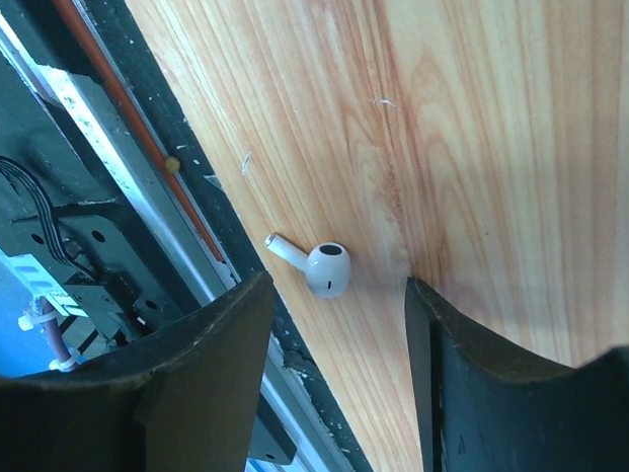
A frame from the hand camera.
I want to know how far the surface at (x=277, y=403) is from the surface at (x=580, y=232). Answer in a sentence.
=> Going straight from the surface at (x=277, y=403) to the surface at (x=580, y=232) covers 7.8 inches.
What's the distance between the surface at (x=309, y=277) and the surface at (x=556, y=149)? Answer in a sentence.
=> Going straight from the surface at (x=309, y=277) to the surface at (x=556, y=149) covers 3.3 inches.
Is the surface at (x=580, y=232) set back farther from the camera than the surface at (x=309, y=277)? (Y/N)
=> N
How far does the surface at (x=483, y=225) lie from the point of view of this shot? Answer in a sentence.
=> Relative to the camera, the surface at (x=483, y=225) sits at a depth of 4.8 inches.
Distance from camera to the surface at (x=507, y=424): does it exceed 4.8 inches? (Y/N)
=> N
